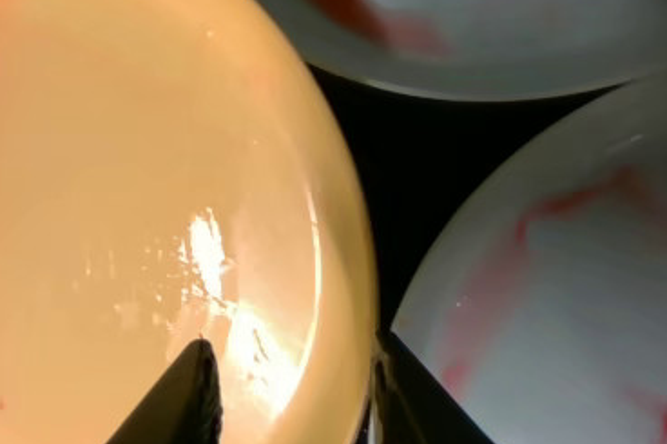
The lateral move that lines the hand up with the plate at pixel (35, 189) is 6.6cm to the left.
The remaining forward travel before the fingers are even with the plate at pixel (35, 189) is 7.0cm.
